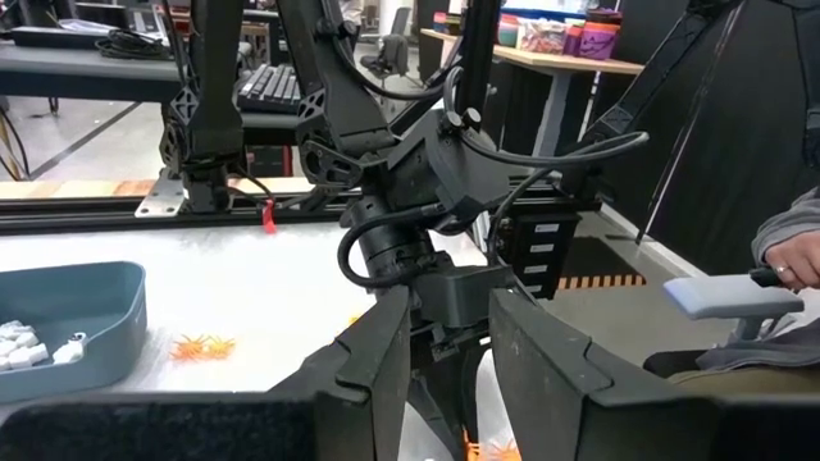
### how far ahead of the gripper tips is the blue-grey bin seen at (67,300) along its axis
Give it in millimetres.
Around 226 millimetres to go.

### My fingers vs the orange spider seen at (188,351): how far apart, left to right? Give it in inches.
About 8.2 inches to the left.

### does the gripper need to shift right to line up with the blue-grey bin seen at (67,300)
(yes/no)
No.

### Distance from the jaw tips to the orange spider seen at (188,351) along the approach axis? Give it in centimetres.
The orange spider seen at (188,351): 20.8 centimetres.

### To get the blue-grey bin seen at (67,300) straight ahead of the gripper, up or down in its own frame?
It's down.

